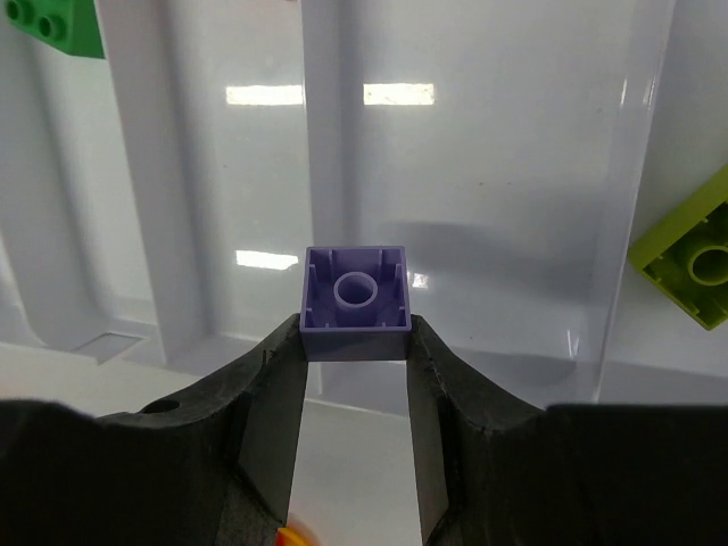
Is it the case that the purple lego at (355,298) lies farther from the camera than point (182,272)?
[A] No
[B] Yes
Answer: A
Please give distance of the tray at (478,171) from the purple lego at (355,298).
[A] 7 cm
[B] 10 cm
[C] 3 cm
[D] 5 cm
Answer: A
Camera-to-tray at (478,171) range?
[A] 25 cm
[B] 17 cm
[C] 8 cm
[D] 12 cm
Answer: B
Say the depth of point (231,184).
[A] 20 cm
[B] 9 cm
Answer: A
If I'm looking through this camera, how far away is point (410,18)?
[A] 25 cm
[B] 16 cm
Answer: B
